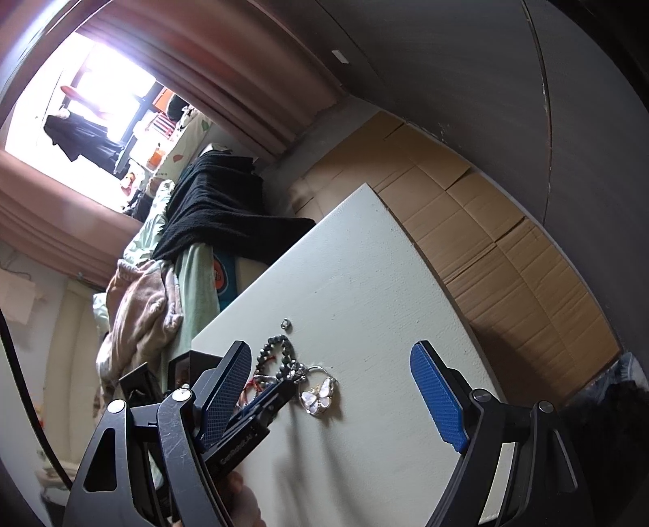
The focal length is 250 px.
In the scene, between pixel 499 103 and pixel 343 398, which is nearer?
pixel 343 398

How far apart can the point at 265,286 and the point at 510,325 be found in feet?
1.788

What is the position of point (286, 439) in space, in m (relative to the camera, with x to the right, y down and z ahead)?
(-0.045, 0.177, 0.233)

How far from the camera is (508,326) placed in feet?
1.555

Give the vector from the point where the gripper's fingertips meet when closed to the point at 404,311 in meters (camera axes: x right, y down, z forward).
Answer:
(0.064, -0.009, 0.076)

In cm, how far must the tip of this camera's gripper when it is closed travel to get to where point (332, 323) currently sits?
12.3

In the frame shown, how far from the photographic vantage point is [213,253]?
0.730 meters

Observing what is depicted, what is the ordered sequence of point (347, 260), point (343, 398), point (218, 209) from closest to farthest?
point (343, 398), point (347, 260), point (218, 209)

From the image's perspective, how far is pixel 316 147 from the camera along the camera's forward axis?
4.226 ft

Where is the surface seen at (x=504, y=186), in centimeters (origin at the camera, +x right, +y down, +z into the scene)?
(51.3, -26.9, 55.8)

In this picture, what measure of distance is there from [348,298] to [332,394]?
0.096m

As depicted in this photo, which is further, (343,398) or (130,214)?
(130,214)

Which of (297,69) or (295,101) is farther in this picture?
(295,101)

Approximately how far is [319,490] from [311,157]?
1407 millimetres

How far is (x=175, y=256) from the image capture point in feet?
2.236

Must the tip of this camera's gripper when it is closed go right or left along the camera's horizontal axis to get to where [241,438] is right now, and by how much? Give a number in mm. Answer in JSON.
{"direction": "left", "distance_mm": 63}

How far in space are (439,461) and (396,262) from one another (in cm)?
17.8

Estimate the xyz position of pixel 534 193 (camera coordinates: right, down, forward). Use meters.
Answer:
(0.497, -0.207, 0.423)

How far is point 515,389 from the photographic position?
0.409m

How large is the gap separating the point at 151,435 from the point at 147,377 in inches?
4.24

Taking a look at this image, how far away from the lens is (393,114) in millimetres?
981

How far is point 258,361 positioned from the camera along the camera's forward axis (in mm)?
296

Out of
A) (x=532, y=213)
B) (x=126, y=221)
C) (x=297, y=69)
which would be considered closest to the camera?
(x=532, y=213)

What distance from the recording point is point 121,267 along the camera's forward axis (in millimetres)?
631

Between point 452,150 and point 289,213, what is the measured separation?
31.70 inches

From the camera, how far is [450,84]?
16.27 inches

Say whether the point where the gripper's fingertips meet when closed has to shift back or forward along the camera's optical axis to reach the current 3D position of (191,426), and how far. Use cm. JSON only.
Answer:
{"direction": "back", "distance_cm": 6.5}
